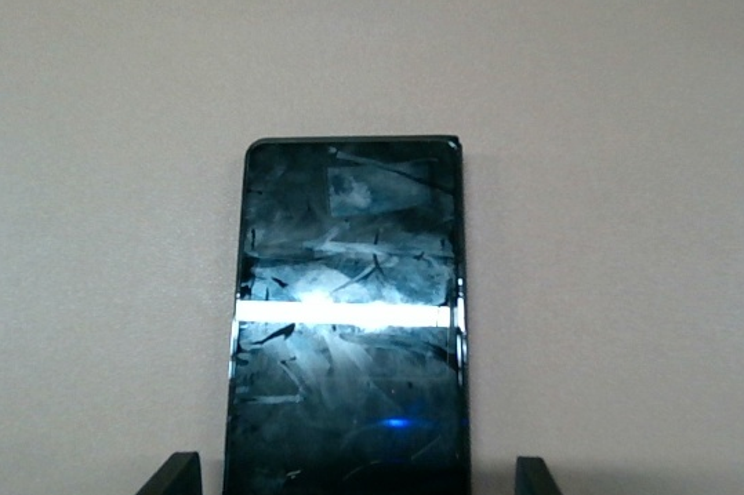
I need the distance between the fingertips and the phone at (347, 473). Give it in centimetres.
1.4cm

